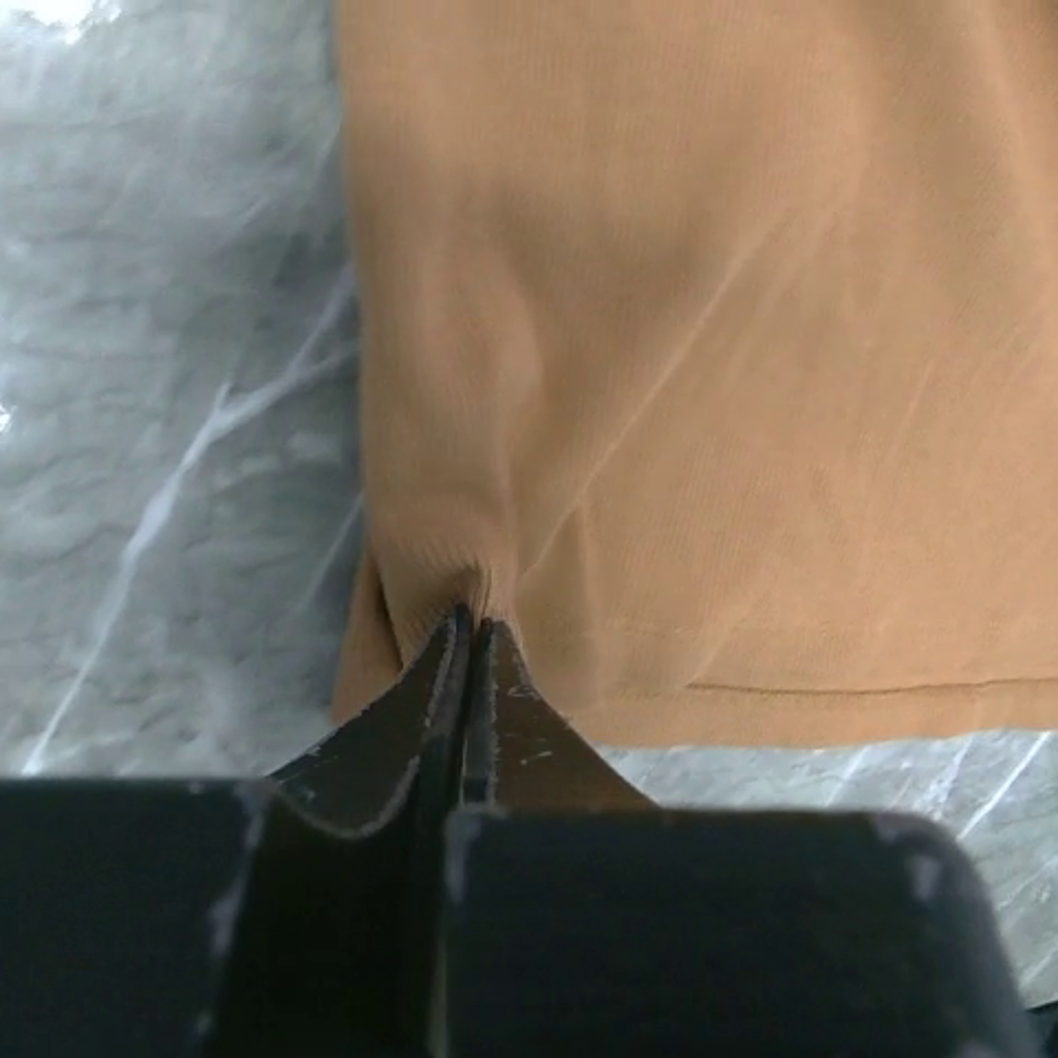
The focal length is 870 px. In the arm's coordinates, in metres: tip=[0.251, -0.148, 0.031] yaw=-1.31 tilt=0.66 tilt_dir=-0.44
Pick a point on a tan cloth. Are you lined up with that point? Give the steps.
Tan cloth: at (792, 384)
Where the gripper would land, going straight down: (458, 615)
Gap right in the picture ≈ 0.078 m
Gap up in the picture ≈ 0.034 m
Picture right, in the arm's axes = (cos(yaw), sin(yaw)) = (cos(-1.31), sin(-1.31)) = (0.258, -0.966)
Picture up, in the arm's axes = (-sin(yaw), cos(yaw)) = (0.966, 0.258)
Move = gap right × picture right + gap up × picture up = 0.078 × (0.258, -0.966) + 0.034 × (0.966, 0.258) = (0.053, -0.067) m
Goal = tip + move = (0.251, -0.148) + (0.053, -0.067) = (0.304, -0.215) m
Length of the move = √(0.053² + (-0.067)²) = 0.085 m
Lined up (within 0.02 m)? 0.085 ≥ 0.02, so no
